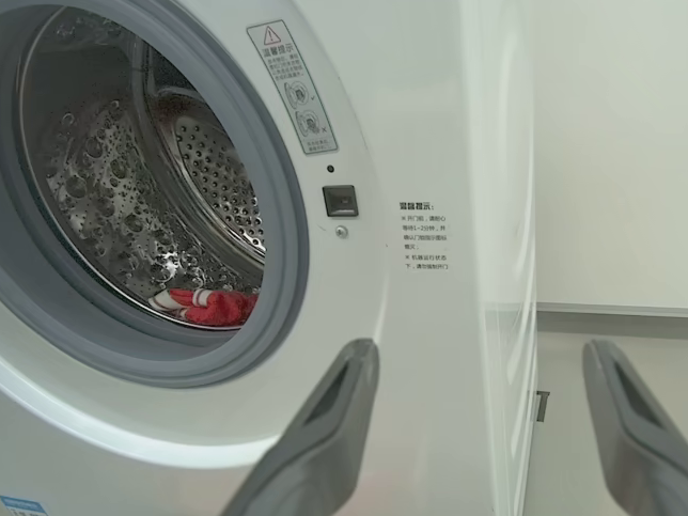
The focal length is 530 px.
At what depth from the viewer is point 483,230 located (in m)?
0.341

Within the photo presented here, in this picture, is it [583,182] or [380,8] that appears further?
[583,182]

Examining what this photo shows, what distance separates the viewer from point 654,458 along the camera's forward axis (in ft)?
0.238

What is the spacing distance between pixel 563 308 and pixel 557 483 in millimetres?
417

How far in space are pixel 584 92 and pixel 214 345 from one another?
72.8 cm

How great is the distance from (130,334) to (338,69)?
1.156 ft

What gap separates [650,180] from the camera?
0.850 metres

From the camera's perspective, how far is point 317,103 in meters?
0.363

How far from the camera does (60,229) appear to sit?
24.08 inches

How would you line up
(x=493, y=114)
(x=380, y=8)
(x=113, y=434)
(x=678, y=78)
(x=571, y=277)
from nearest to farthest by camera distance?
(x=380, y=8)
(x=493, y=114)
(x=113, y=434)
(x=678, y=78)
(x=571, y=277)

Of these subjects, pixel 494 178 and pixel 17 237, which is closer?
pixel 494 178

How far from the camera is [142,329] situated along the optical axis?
1.880 feet

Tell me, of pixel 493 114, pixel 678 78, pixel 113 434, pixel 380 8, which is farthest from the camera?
pixel 678 78

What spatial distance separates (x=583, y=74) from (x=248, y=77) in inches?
26.83

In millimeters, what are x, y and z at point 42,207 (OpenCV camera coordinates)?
(-294, -45, 600)

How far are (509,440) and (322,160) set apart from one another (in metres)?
0.323

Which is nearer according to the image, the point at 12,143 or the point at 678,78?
the point at 12,143

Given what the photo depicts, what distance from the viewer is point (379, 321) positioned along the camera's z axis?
1.277 ft

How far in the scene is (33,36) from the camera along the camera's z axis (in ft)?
1.628

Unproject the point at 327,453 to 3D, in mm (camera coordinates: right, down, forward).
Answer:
(-3, 30, 80)

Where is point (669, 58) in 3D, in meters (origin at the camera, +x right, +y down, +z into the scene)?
(0.512, -0.325, 0.791)

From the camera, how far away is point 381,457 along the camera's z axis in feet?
1.413

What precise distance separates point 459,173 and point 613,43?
67.9cm
